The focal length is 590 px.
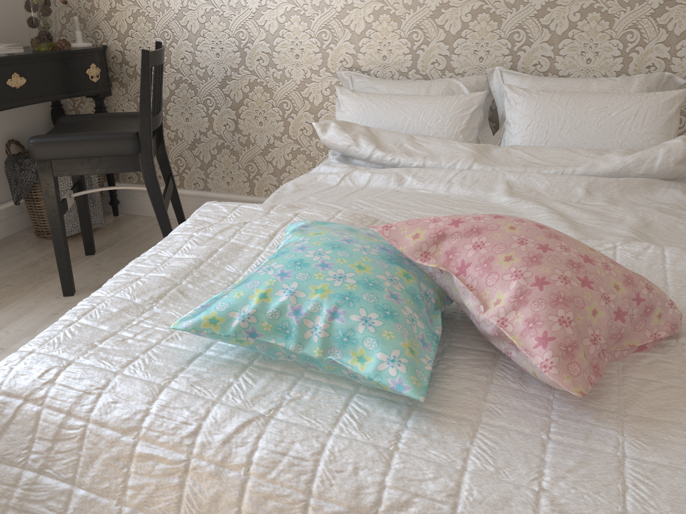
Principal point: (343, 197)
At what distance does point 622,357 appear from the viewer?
85 cm

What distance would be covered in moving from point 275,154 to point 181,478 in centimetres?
195

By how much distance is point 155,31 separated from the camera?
2607 mm

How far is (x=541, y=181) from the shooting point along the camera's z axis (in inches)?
63.5

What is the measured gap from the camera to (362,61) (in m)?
2.35

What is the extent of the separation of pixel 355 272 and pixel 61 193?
6.84ft

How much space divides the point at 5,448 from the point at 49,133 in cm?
153

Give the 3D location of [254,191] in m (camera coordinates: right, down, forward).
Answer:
(-0.40, -0.03, 2.69)

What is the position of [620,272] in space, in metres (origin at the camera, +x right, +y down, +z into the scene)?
(0.41, 0.11, 0.87)

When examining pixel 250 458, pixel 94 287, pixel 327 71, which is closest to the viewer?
pixel 250 458

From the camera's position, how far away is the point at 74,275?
7.54ft

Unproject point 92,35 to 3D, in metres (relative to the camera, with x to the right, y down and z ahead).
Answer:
(-1.16, -0.75, 2.72)

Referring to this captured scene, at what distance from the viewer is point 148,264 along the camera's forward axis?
45.2 inches

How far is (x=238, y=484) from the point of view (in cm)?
70

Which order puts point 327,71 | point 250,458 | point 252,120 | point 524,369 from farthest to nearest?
point 252,120
point 327,71
point 524,369
point 250,458

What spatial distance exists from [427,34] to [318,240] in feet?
4.97

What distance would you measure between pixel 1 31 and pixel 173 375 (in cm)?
237

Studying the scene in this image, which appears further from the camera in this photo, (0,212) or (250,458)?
(0,212)

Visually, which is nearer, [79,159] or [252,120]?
[79,159]

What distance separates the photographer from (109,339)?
0.92 metres

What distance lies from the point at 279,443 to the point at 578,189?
1166 millimetres

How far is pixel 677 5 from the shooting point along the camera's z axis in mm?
1944

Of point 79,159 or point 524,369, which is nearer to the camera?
point 524,369
